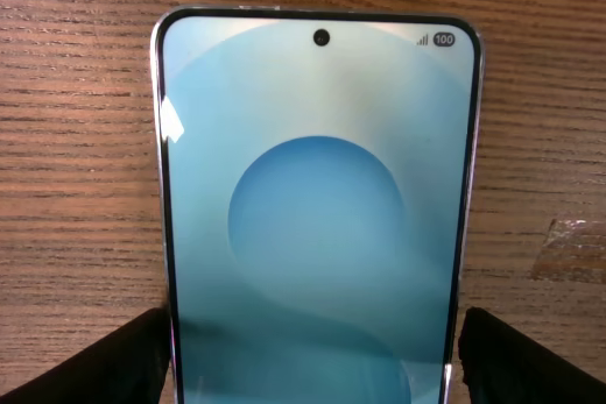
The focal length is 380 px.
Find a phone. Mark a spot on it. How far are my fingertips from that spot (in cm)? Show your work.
Where the fingertips would meet: pixel (315, 329), depth ≈ 9.5 cm
Phone: pixel (316, 103), depth ≈ 7.9 cm
Forward = object depth - fingertip depth = 7.9 - 9.5 = -1.6 cm
Right of the fingertips ≈ 0.0 cm
Down from the fingertips ≈ -5.3 cm
Straight-line distance = √(forward² + right² + down²) = √((-1.6)² + 0.0² + (-5.3)²) = 5.5 cm
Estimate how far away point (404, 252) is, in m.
0.086
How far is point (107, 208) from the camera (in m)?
0.093
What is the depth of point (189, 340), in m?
0.089
